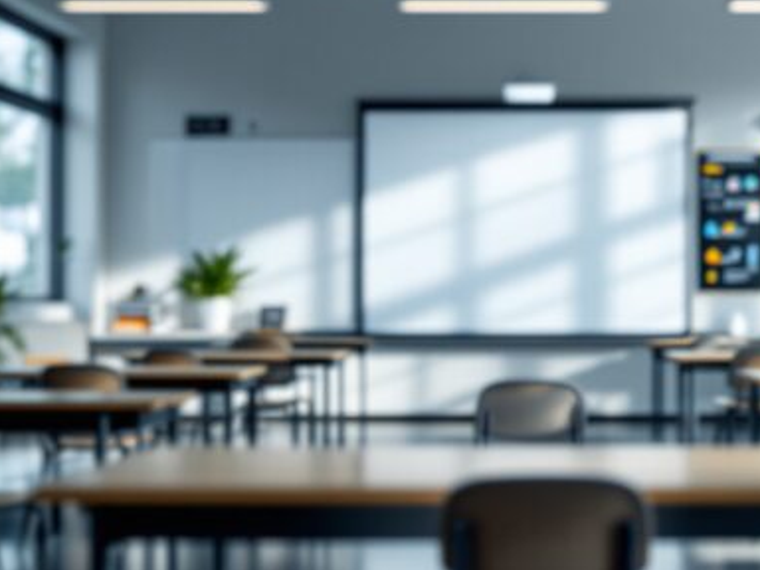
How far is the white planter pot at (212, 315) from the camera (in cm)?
915.6
